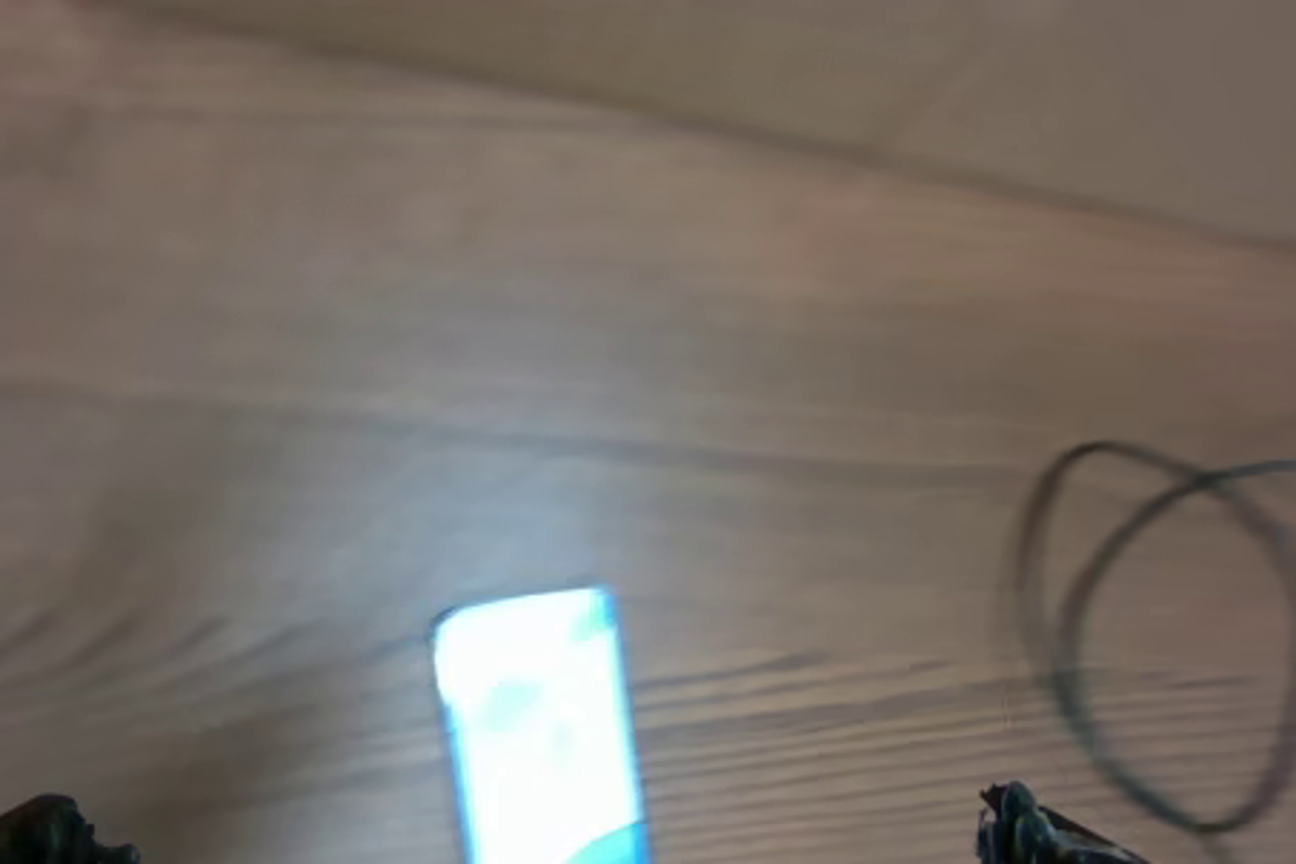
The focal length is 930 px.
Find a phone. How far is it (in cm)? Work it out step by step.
Pixel: (527, 648)
Endpoints: (458, 804), (639, 775)
Apparent span = sqrt((639 - 458)^2 + (804 - 775)^2) = 183 px
Physical span ≈ 7.8 cm
Depth = focal length * physical span / apparent span = 930 * 7.8 / 183 = 39.6 cm
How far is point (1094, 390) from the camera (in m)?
0.500
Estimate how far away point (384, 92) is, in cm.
41.5
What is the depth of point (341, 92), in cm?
41.0
